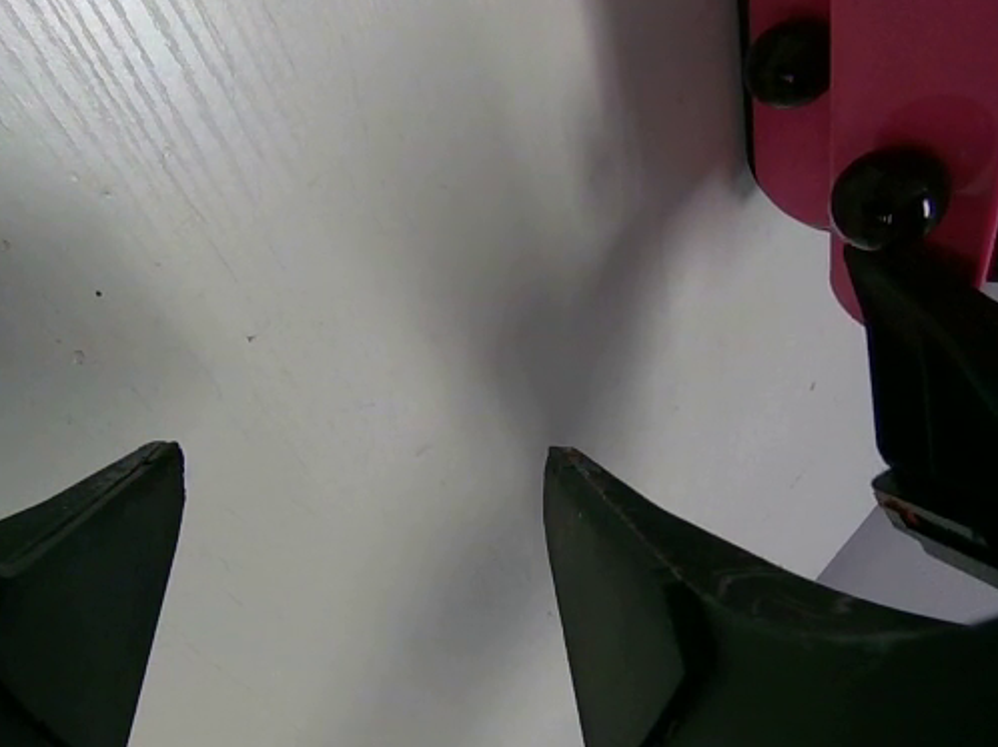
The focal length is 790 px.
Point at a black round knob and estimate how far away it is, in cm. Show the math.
Position in the image: (890, 197)
Edges: (891, 149), (891, 245)
Apparent size = 245 − 149 = 96 px
Physical size ≈ 2.7 cm
Depth = focal length × physical size ÷ apparent size = 790 × 2.7 ÷ 96 = 22.2 cm
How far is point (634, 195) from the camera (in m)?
0.32
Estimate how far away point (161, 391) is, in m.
0.22
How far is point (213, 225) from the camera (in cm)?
20.6
